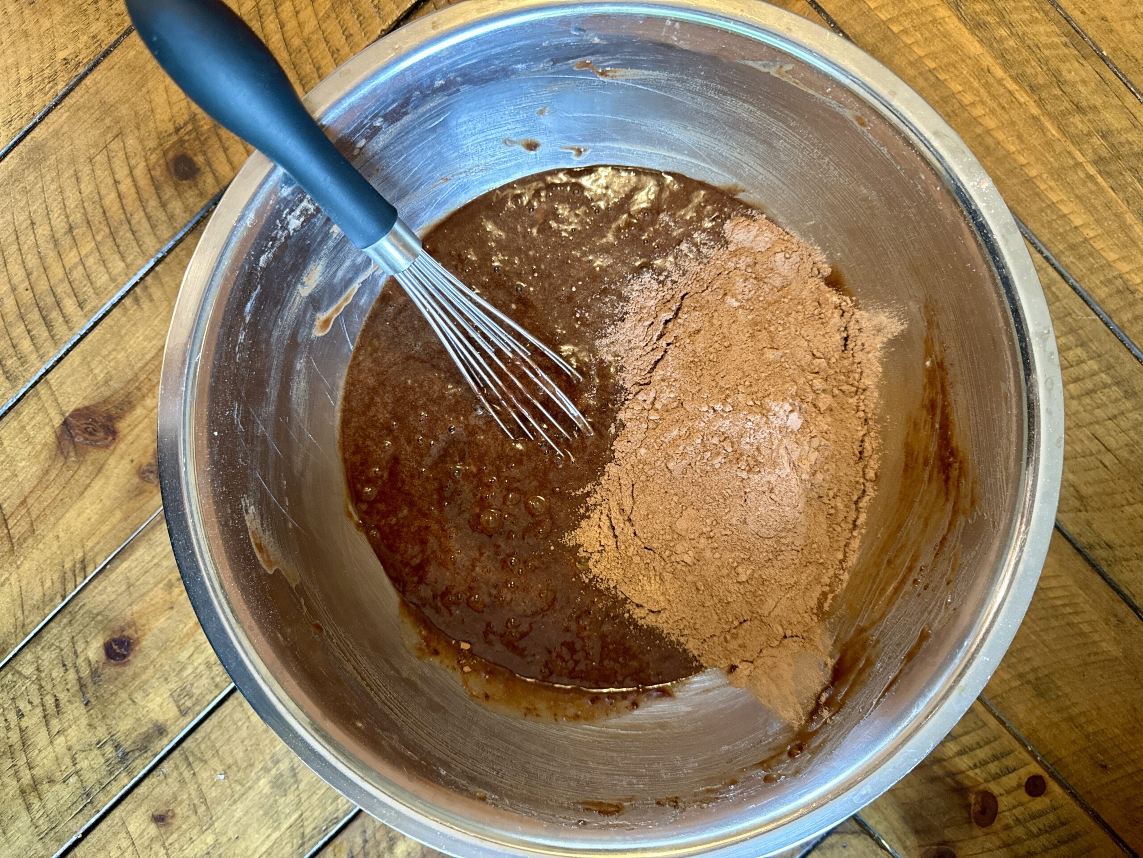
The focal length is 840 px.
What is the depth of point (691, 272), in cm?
31.5
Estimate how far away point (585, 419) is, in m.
0.317
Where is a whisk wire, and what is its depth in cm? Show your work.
Position in the image: (489, 344)
Edges: (409, 264), (569, 438)
Size in pixels = sqrt((569 - 409)^2 + (438 - 264)^2) = 236 px
Physical size: about 8.9 cm
Depth = focal length * physical size / size in pixels = 840 * 8.9 / 236 = 31.7 cm
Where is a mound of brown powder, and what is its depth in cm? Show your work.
Position in the image: (741, 460)
Edges: (734, 679), (748, 220)
Size in pixels = sqrt((748 - 734)^2 + (679 - 220)^2) = 459 px
Physical size: about 16.8 cm
Depth = focal length * physical size / size in pixels = 840 * 16.8 / 459 = 30.7 cm
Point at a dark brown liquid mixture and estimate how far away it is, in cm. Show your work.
Position in the image: (496, 483)
Edges: (482, 657), (556, 172)
Size in pixels = sqrt((556 - 482)^2 + (657 - 172)^2) = 491 px
Physical size: about 18.7 cm
Depth = focal length * physical size / size in pixels = 840 * 18.7 / 491 = 32.0 cm
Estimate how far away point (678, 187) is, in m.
0.325
